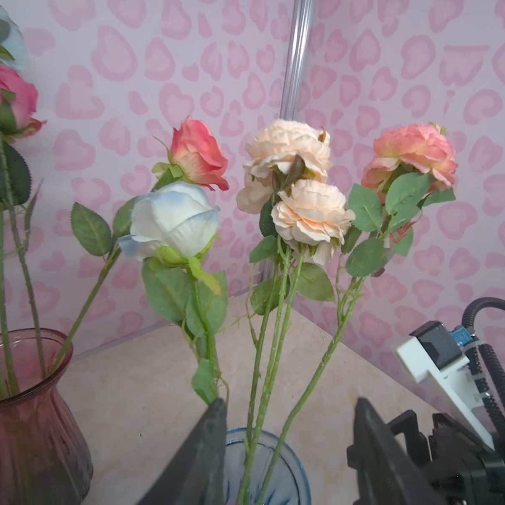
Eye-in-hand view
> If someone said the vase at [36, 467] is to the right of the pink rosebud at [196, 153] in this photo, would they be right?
No.
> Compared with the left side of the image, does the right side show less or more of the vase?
Less.
